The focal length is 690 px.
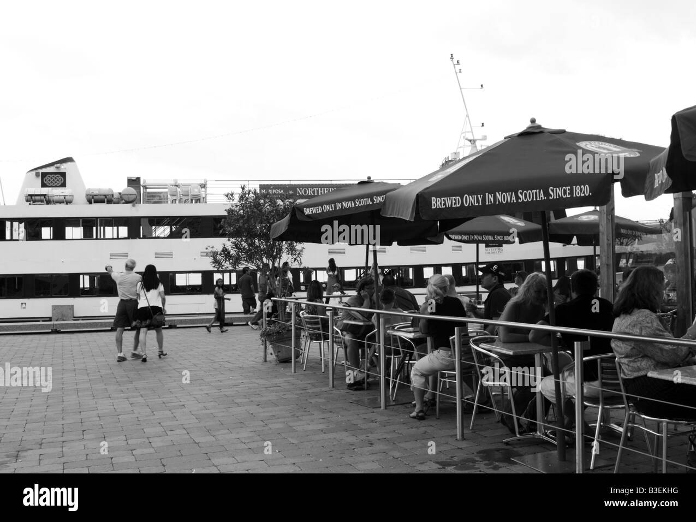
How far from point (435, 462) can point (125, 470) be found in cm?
225

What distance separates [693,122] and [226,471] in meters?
3.72

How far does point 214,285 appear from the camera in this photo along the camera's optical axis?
29.8 meters

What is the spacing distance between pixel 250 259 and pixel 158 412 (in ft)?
32.7

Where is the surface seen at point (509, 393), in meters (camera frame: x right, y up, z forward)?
(1.35, -1.11, 5.75)

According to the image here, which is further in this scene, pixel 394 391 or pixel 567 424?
pixel 394 391

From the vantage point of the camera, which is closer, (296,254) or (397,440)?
(397,440)

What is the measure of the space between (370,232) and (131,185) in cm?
2532

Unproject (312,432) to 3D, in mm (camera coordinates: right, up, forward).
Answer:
(-316, -1523, 6126)

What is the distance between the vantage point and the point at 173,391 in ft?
28.3

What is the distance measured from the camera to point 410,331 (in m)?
7.54

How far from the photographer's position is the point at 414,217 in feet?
17.4

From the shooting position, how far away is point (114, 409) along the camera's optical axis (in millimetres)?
7529

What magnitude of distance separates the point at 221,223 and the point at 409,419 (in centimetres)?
1331

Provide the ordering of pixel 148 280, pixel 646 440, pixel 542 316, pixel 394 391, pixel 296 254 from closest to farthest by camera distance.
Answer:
pixel 646 440 → pixel 542 316 → pixel 394 391 → pixel 148 280 → pixel 296 254

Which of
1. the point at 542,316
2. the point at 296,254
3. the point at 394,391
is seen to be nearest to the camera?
the point at 542,316

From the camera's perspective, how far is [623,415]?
6.69 metres

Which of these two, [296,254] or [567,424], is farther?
[296,254]

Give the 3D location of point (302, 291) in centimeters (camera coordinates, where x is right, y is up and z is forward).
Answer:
(-198, -135, 3007)

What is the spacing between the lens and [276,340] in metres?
11.1

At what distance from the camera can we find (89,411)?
7.52 metres

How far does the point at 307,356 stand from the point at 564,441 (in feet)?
18.8

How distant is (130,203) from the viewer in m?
29.8
